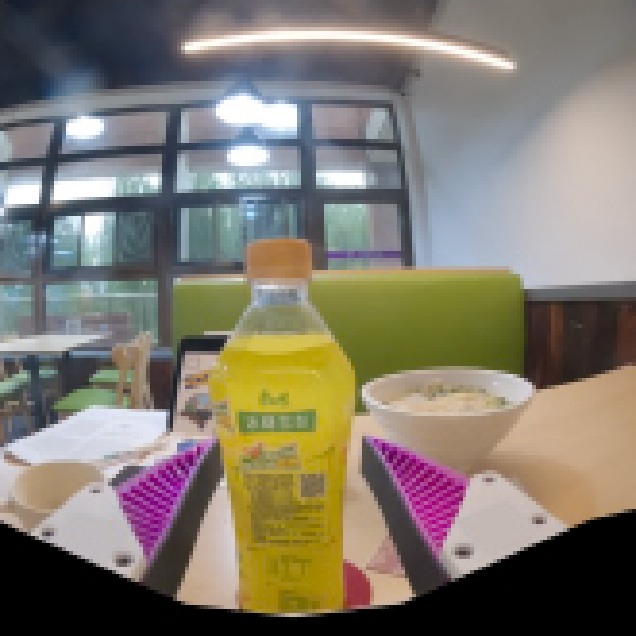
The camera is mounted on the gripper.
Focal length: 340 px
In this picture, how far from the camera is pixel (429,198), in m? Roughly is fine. 2.54 m.
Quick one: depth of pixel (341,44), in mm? 2177 mm.
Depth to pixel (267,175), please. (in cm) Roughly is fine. 285 cm.
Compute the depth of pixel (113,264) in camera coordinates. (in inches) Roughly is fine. 102 in.
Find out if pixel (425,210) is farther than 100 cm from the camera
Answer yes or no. Yes.
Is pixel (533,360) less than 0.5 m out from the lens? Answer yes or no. No.
